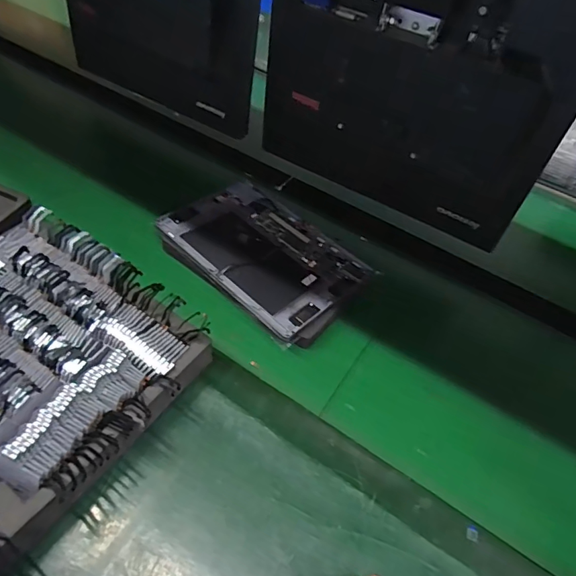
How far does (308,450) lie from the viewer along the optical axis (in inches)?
16.81

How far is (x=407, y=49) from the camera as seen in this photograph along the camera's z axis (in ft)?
1.570

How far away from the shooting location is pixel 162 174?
2.668 ft

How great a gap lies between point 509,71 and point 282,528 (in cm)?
48.4

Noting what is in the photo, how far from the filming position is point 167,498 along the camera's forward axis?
394 millimetres

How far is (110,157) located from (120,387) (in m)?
0.685

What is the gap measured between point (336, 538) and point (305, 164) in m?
0.481

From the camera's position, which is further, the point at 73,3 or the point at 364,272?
the point at 73,3

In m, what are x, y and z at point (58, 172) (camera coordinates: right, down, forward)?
(-0.343, -0.172, 0.657)

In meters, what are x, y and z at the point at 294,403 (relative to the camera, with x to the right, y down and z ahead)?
(0.007, 0.120, 0.464)

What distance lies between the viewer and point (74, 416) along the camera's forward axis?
0.387 m

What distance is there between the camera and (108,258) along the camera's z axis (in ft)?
1.617

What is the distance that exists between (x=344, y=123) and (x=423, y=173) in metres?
0.120

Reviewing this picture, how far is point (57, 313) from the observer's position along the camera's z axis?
0.454 meters

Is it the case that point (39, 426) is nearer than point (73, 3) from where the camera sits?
Yes

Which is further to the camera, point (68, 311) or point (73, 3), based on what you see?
point (73, 3)

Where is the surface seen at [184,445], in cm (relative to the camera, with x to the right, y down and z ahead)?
(-10.0, 15.2, 42.8)

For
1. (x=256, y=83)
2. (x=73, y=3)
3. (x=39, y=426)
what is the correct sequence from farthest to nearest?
1. (x=73, y=3)
2. (x=256, y=83)
3. (x=39, y=426)

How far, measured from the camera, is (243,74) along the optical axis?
666mm

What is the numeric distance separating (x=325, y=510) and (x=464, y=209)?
381mm

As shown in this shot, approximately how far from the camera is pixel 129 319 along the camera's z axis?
454 mm

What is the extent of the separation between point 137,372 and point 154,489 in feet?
0.346

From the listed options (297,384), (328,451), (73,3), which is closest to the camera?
(328,451)
